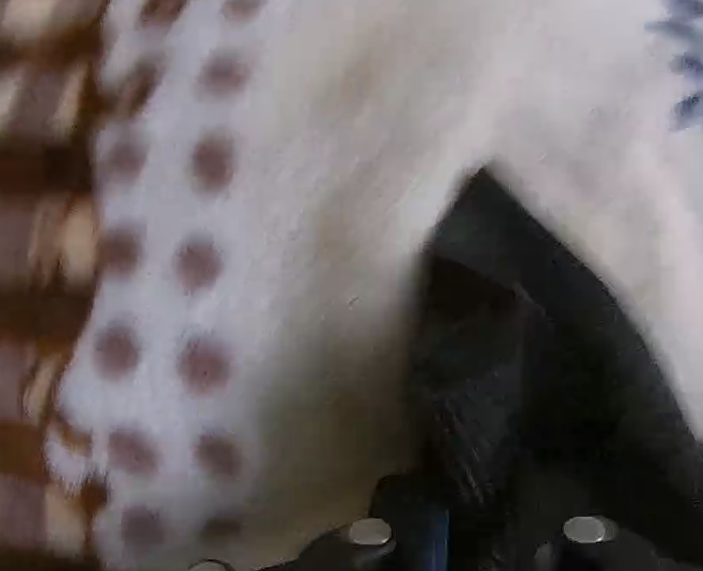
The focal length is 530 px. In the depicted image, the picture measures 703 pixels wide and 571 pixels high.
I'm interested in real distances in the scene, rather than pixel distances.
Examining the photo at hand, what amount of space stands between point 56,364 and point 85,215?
32 mm

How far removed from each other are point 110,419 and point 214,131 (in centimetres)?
6.4

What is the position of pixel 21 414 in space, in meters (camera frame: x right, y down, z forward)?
(-0.074, 0.027, 0.098)

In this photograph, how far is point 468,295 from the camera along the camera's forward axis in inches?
4.34

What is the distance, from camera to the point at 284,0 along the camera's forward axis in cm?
11.7

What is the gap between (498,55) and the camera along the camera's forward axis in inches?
4.88

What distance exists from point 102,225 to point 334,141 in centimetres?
5.4

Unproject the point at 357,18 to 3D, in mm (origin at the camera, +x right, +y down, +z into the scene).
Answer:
(-1, -65, 120)

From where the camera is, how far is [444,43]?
12.2 cm

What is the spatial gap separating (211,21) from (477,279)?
8.6cm

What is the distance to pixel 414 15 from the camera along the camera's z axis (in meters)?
0.12

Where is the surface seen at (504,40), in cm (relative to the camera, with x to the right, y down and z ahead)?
(3.7, -6.4, 12.5)

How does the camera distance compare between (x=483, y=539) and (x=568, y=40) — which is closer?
(x=483, y=539)

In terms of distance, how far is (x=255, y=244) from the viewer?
0.11 meters

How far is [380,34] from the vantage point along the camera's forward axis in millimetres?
120

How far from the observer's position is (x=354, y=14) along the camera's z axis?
12.0 centimetres

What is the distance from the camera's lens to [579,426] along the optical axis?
0.10m

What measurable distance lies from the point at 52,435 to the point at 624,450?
0.12 m
